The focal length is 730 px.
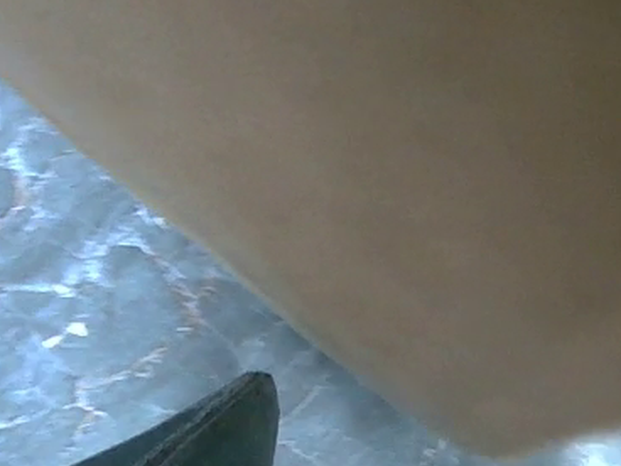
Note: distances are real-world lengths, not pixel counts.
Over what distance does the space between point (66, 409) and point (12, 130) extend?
0.219ft

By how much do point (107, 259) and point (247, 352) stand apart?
1.54 inches

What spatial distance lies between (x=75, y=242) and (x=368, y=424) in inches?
3.18

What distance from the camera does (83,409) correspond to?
179 millimetres

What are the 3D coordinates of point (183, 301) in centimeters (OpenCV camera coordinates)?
(-2.9, 1.7, 18.3)

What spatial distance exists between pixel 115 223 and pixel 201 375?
41 mm

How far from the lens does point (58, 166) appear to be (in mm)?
191

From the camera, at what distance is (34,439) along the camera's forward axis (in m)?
0.178

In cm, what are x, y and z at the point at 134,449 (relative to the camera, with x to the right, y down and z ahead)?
(-2.4, 3.0, 10.5)

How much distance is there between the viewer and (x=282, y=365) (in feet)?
0.587

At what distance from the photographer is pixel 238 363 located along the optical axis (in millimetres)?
179

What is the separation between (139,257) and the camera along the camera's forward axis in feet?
0.609

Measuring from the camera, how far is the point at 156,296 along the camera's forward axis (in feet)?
0.603

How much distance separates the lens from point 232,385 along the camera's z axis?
0.447 ft

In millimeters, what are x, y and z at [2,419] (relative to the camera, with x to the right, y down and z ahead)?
(-68, 42, 180)

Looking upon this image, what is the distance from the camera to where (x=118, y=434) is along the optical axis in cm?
17.7
